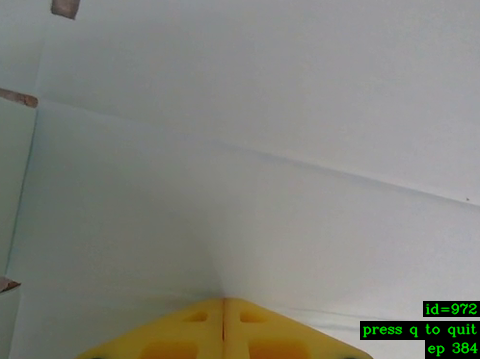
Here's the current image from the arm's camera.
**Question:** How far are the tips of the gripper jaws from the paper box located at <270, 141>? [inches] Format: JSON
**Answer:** {"estimate_in": 1.8}

